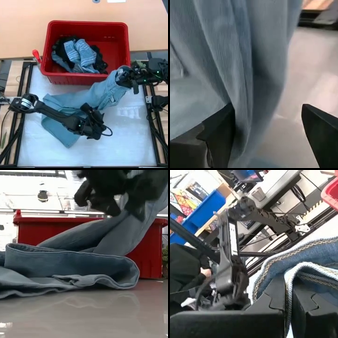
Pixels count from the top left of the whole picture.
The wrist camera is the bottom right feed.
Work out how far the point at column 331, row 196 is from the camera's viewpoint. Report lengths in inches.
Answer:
17.0 inches
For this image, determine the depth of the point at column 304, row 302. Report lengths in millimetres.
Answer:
63 millimetres
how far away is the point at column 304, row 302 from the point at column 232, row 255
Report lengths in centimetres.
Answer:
31.5 centimetres
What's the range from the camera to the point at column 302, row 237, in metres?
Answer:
0.741 metres
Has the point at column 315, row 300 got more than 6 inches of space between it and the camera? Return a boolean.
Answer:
False
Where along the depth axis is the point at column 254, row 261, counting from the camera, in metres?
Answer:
0.903 metres
